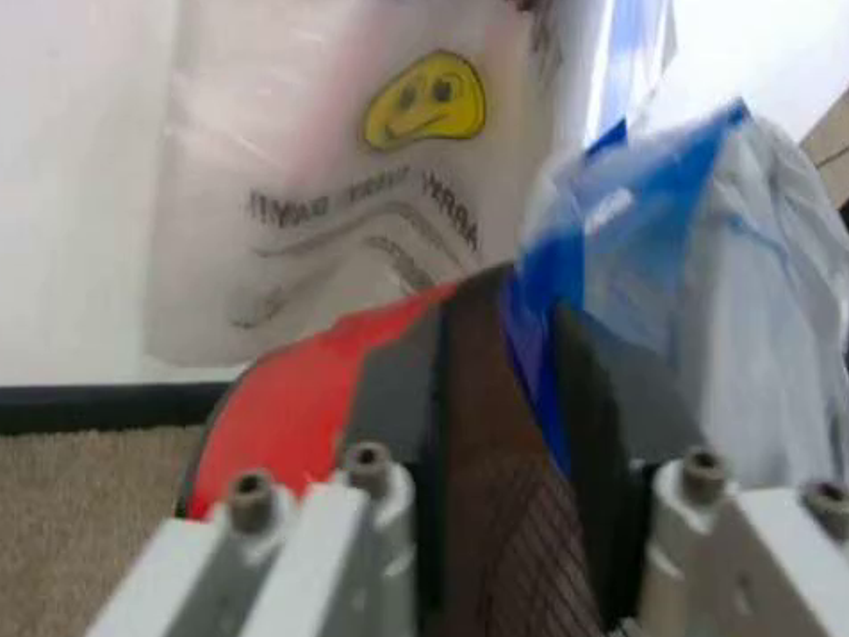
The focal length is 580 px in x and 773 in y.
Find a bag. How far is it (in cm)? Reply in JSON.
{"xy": [382, 66], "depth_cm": 34.1}
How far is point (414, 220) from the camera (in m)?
0.473
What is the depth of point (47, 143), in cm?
35.1
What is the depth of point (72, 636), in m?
0.471
